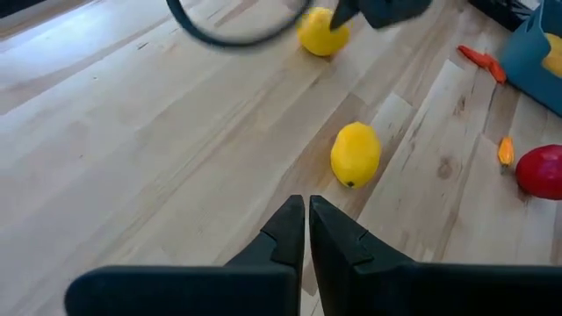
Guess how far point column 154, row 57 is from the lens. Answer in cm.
30.9 centimetres.
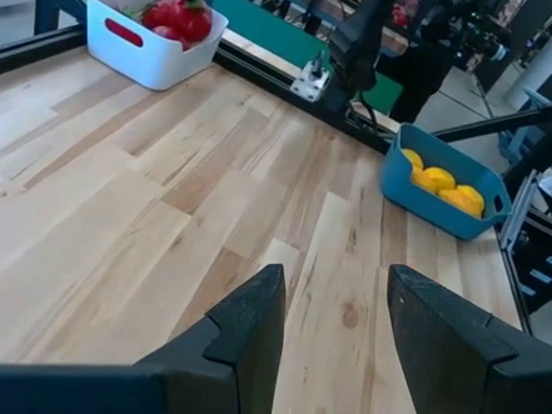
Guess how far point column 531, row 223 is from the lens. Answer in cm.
73.2 centimetres.
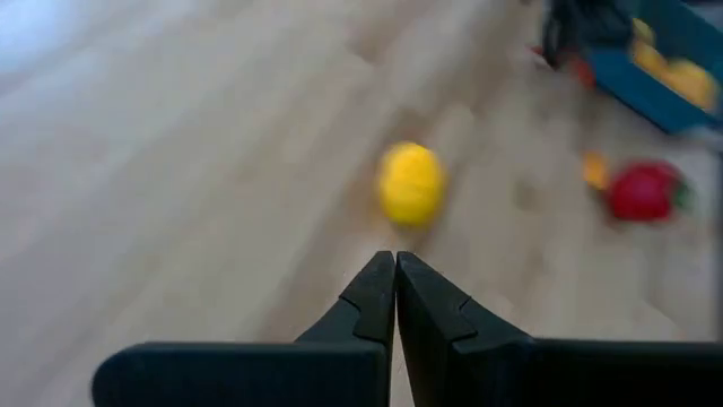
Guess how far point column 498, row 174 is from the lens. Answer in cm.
36.4 centimetres.
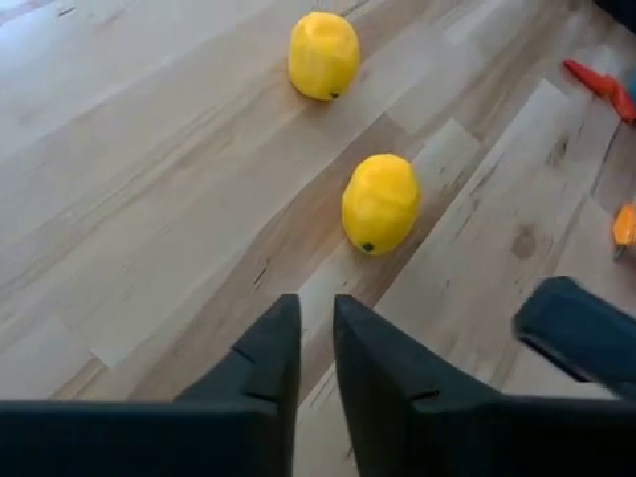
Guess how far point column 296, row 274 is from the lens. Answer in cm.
27.0 centimetres.
